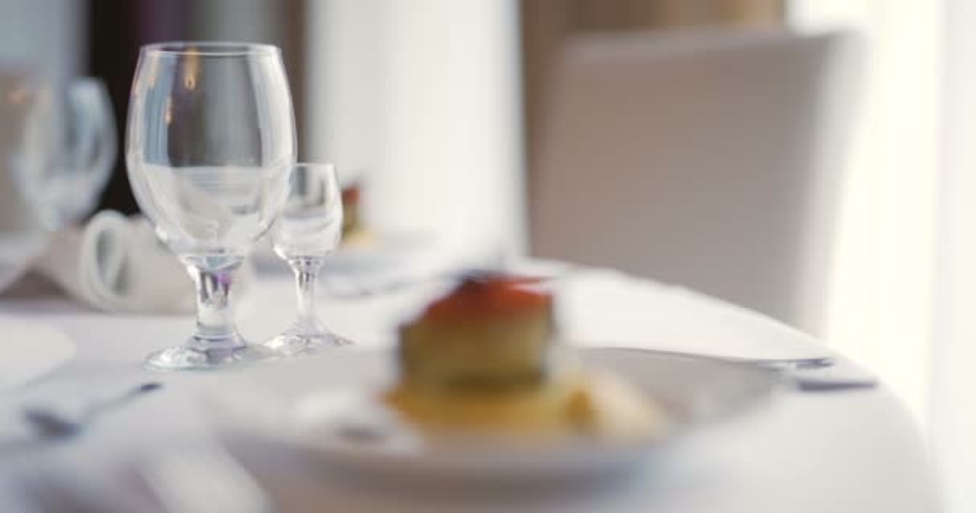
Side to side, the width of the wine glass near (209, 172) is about 8.6 centimeters.
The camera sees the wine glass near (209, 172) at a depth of 101.0 centimeters.
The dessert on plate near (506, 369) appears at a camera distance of 79.4 centimeters.
